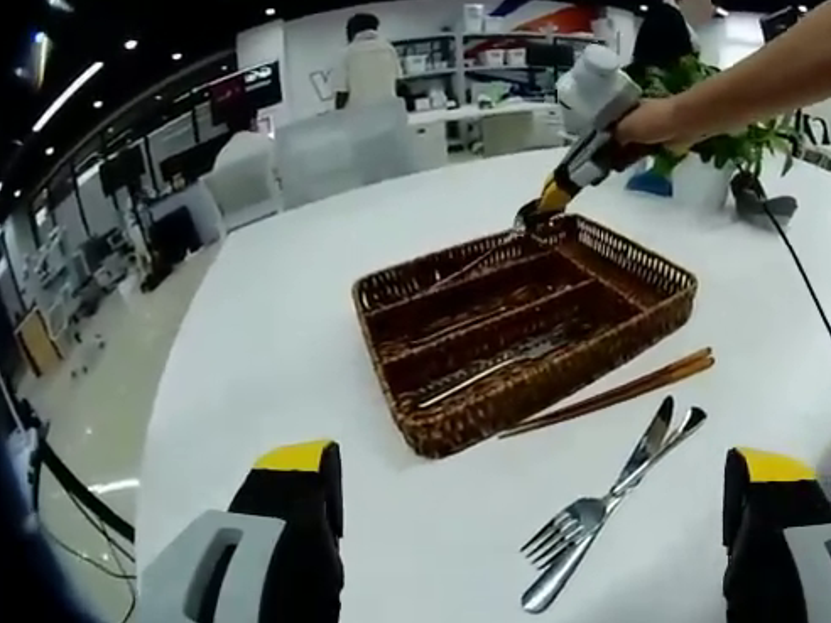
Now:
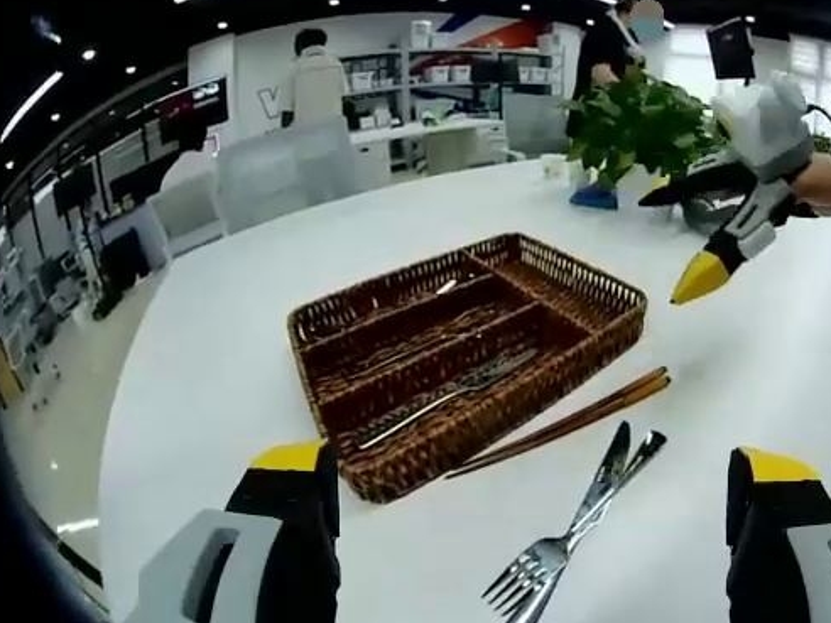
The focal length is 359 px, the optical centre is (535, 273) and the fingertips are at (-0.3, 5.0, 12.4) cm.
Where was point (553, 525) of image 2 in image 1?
[595, 486]
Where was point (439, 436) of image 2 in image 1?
[496, 397]
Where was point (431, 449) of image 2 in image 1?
[488, 409]
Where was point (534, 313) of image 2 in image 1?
[590, 289]
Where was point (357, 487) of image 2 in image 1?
[413, 441]
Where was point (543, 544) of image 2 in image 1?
[582, 504]
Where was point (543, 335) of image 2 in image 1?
[597, 310]
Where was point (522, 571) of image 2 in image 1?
[563, 526]
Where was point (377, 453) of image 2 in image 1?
[435, 412]
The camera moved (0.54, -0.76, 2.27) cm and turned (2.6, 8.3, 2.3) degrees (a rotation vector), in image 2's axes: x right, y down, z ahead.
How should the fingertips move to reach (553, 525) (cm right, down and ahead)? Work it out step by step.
Match in image 1: (595, 486)
Lens distortion: too large to triangulate
Depth ≈ 21.1 cm
Right of the camera ≈ 1.3 cm
Down from the camera ≈ 18.0 cm
Offset = (right, down, depth) - fingertips = (1.3, 18.0, 21.1) - (-0.3, 5.0, 12.4) = (1.6, 13.0, 8.7) cm
Between the fingers? no
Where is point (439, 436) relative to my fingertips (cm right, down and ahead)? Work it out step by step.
Match in image 1: (496, 397)
Lens distortion: too large to triangulate
Depth ≈ 23.2 cm
Right of the camera ≈ -6.8 cm
Down from the camera ≈ 11.7 cm
Offset = (right, down, depth) - fingertips = (-6.8, 11.7, 23.2) - (-0.3, 5.0, 12.4) = (-6.5, 6.7, 10.8) cm
Between the fingers? no
